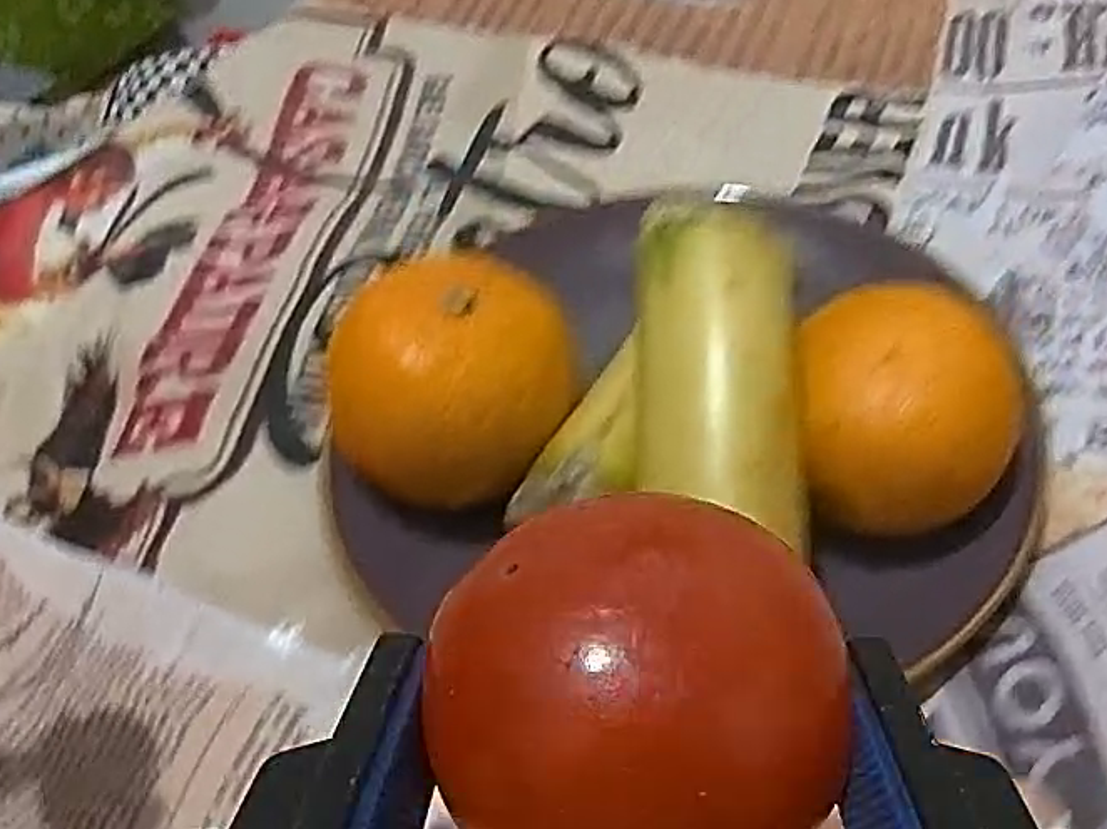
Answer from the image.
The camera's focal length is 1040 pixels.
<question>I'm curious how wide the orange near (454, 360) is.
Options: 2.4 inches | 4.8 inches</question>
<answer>2.4 inches</answer>
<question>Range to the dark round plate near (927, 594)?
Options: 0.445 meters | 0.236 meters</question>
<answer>0.236 meters</answer>
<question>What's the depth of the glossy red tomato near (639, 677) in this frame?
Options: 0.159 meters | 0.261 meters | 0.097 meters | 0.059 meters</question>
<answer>0.097 meters</answer>
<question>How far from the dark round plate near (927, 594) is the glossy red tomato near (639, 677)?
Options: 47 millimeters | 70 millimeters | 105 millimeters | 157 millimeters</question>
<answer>157 millimeters</answer>
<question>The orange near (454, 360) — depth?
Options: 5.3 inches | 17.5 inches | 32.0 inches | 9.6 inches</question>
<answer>9.6 inches</answer>
